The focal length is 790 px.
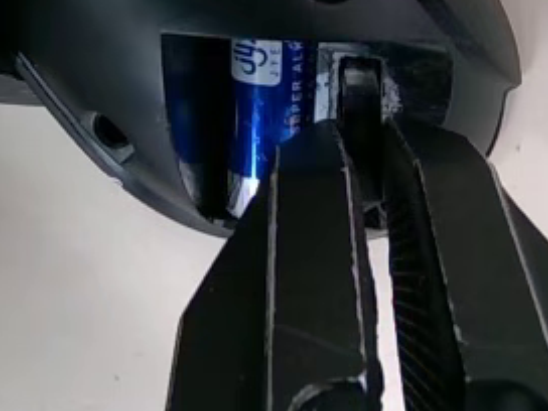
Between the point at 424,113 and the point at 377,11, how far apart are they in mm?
20

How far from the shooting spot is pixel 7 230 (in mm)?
148

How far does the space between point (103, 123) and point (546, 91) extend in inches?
2.51

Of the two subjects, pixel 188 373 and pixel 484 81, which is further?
pixel 484 81

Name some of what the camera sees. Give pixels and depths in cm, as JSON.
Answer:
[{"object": "receiver", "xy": [353, 85], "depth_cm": 10.4}, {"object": "battery", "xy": [250, 111], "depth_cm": 11.0}]

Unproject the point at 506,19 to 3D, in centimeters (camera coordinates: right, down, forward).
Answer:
(3.3, -2.6, 10.9)

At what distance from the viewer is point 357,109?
4.12 inches

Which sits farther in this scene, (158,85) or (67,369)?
(67,369)

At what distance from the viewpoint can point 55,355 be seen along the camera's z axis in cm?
16.0

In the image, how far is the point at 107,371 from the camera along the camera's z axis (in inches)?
6.23

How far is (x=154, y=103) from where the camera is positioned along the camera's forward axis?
0.335 feet

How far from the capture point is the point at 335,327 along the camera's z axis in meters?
0.07

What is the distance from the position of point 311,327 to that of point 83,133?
59 mm

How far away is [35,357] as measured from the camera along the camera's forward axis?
6.34 inches

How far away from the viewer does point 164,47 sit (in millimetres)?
97

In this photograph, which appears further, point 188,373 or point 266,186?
point 266,186

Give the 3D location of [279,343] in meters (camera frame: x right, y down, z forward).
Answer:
(0.000, 0.011, 0.064)

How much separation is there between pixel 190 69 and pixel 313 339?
1.95 inches
